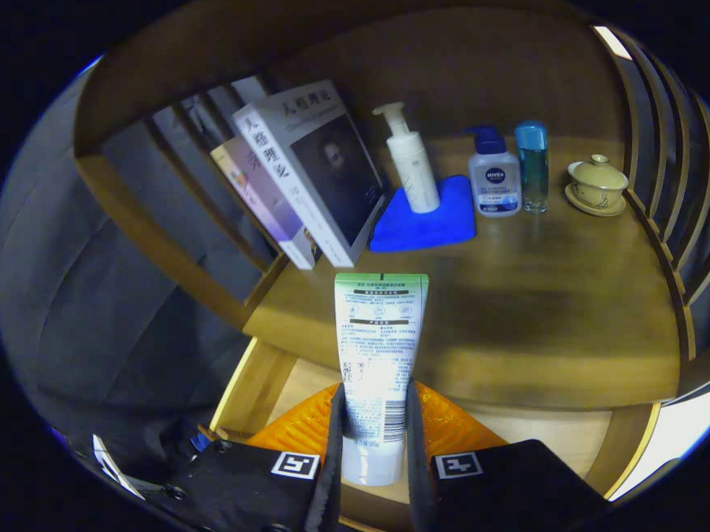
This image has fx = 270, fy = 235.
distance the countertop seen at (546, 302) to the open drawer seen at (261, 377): 37.2 cm
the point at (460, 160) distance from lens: 36.3 cm
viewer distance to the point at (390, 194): 43.1 cm
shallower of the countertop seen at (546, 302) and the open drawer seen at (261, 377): The countertop
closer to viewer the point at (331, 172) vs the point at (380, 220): The point at (331, 172)
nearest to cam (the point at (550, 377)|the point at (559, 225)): The point at (550, 377)
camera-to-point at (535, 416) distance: 20.9 cm
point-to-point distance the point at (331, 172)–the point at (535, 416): 41.5 cm
